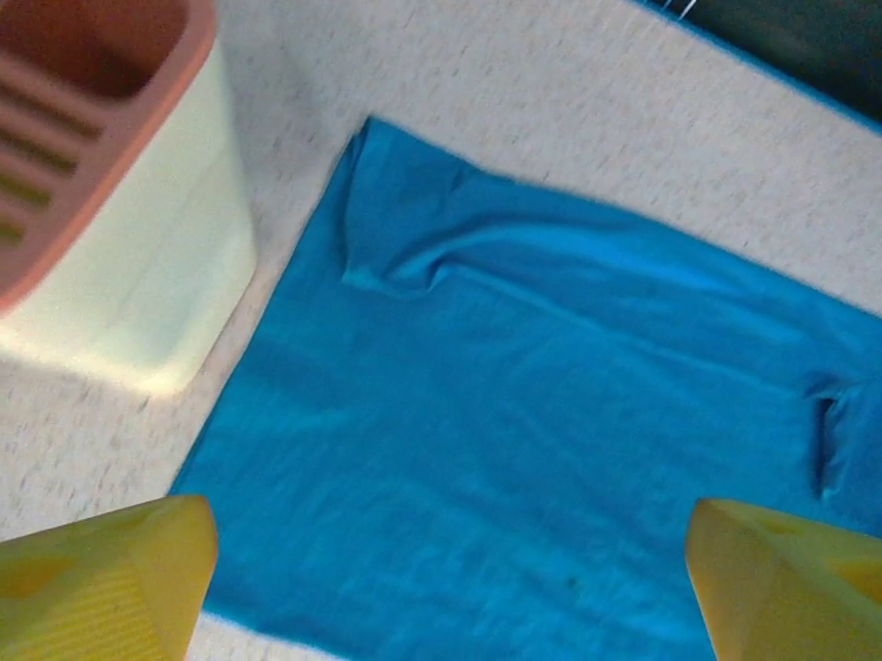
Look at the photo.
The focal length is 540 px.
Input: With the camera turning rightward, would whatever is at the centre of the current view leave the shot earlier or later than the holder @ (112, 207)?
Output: later
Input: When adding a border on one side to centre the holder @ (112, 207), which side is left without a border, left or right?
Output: right
